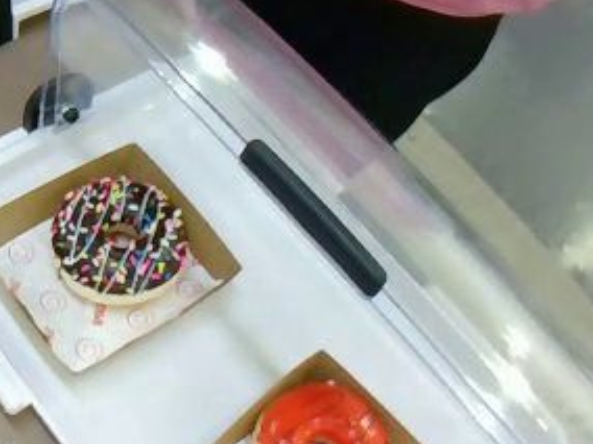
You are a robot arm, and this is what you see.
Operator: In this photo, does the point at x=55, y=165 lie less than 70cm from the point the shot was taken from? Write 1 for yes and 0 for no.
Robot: 1
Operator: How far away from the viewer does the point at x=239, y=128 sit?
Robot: 0.374m.
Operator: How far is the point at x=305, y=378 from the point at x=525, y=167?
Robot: 1.806m.
